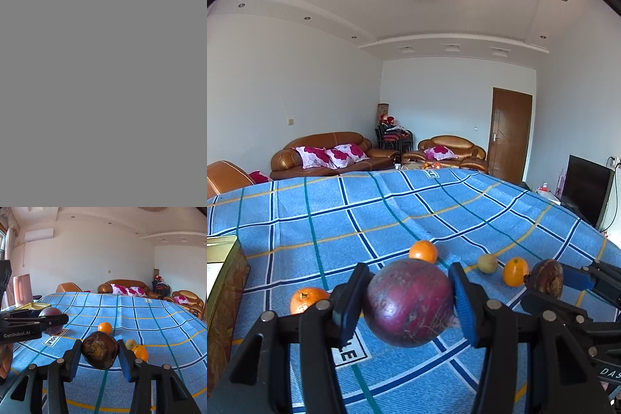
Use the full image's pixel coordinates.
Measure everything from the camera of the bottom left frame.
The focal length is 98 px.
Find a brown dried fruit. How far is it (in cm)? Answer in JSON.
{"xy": [99, 352], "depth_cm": 9.5}
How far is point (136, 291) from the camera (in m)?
2.70
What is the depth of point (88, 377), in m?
0.14
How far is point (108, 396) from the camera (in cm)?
10.9
